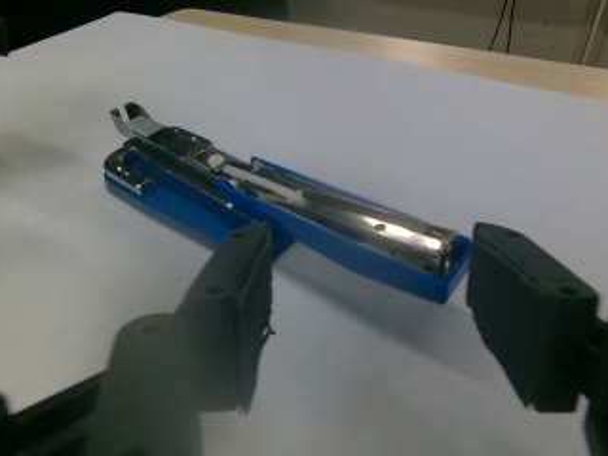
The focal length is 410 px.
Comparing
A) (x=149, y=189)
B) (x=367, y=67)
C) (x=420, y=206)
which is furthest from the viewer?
(x=367, y=67)

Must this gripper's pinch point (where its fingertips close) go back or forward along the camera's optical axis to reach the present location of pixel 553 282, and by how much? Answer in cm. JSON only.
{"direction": "back", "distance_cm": 4.1}

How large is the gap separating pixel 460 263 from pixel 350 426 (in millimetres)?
65

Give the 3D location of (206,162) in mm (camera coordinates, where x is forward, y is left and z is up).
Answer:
(207, 48, 32)

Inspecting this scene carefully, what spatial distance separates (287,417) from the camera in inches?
5.54

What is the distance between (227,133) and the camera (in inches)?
11.21

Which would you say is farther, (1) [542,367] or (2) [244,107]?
(2) [244,107]

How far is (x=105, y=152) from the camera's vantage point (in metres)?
0.287

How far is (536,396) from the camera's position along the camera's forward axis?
7.2cm

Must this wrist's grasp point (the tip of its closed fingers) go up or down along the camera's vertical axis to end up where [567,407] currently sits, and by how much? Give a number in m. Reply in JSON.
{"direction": "down", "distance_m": 0.026}

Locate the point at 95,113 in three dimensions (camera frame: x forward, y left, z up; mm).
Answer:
(336, 163, 91)

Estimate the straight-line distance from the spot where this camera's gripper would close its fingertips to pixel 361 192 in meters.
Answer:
0.113

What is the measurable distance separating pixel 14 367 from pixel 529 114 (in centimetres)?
30.0

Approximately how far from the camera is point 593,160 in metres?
0.212

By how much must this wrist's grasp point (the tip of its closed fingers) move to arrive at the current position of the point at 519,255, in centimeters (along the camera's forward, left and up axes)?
(-3.1, -2.7, 0.1)

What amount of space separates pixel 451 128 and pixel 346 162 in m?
0.072

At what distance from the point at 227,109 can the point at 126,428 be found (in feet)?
0.928

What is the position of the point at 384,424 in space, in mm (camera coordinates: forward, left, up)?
(133, -27, -64)

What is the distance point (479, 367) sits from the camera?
0.464 feet

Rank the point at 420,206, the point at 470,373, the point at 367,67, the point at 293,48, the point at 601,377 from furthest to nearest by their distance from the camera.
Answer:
the point at 293,48, the point at 367,67, the point at 420,206, the point at 470,373, the point at 601,377

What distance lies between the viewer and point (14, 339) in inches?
7.20

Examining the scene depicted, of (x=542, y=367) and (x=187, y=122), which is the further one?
(x=187, y=122)

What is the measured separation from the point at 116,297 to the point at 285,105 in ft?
0.590

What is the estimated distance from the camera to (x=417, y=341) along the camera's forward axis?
153 mm

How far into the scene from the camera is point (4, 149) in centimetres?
31.2

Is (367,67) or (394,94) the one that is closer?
(394,94)

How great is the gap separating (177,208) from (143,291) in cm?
4.7
